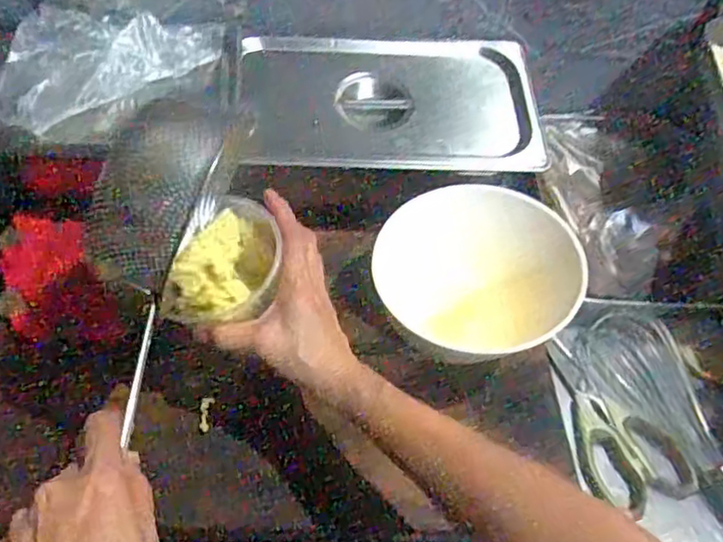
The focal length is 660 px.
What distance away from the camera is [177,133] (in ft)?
2.061

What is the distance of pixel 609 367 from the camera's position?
2.165 ft

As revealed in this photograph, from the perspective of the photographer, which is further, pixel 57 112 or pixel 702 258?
pixel 702 258

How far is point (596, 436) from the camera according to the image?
0.623 metres

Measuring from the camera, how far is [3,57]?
601mm

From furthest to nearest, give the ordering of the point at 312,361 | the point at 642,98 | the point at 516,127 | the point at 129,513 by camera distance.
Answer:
the point at 642,98
the point at 516,127
the point at 312,361
the point at 129,513

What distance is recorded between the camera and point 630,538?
35.3 centimetres

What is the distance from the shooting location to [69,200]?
1.937ft

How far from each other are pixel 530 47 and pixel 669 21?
0.144 m

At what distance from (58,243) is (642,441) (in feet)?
1.867

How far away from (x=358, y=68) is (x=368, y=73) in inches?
0.42

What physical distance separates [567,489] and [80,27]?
59.4cm

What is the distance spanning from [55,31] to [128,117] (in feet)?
0.400

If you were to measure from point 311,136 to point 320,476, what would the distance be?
32.1cm

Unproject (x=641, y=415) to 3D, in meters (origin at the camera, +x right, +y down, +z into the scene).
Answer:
(0.260, 0.135, 0.632)

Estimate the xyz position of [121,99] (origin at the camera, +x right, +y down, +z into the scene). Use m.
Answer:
(-0.225, -0.160, 0.601)

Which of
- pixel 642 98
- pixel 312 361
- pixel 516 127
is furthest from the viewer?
pixel 642 98

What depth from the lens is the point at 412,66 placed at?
0.654m

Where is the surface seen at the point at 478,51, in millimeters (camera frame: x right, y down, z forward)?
(118, -223, 678)

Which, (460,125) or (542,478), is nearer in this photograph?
(542,478)

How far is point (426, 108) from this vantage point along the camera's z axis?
65.2 cm

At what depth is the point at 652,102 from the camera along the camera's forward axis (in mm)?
730

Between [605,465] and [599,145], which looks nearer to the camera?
[605,465]
